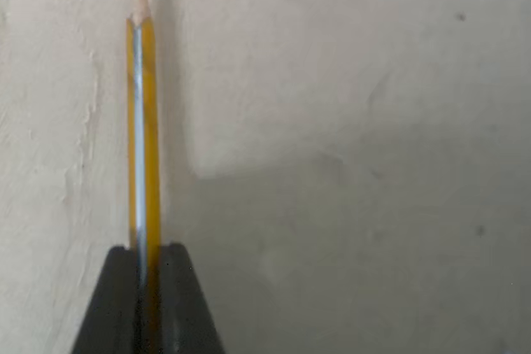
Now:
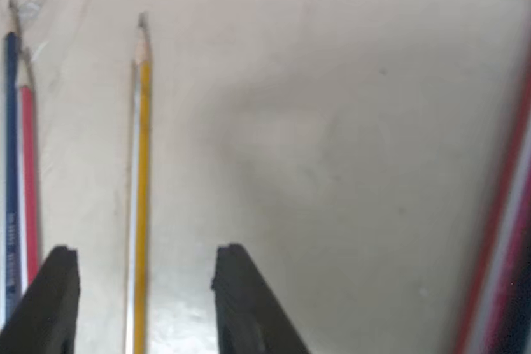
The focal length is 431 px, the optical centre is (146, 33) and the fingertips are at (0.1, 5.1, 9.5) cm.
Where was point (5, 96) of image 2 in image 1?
out of view
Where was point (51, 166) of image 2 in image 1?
out of view
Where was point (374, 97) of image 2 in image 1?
[443, 54]
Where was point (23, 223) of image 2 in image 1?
out of view
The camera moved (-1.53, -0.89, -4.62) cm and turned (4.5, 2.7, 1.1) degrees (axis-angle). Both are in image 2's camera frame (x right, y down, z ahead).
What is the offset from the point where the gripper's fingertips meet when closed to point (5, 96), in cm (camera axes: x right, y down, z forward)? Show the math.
In image 1: out of view, so can't triangulate
Depth by eye ≈ 18.3 cm
Right of the camera ≈ -6.0 cm
Down from the camera ≈ 2.5 cm
From the fingertips = (right, down, depth) − fingertips = (-6.0, 2.5, 18.3) − (0.1, 5.1, 9.5) = (-6.1, -2.6, 8.8) cm
Between the fingers? no
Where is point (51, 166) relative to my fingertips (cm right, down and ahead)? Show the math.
In image 1: out of view, so can't triangulate
Depth by eye ≈ 17.5 cm
Right of the camera ≈ -3.8 cm
Down from the camera ≈ 5.0 cm
From the fingertips = (right, down, depth) − fingertips = (-3.8, 5.0, 17.5) − (0.1, 5.1, 9.5) = (-3.9, -0.1, 8.0) cm
Between the fingers? no
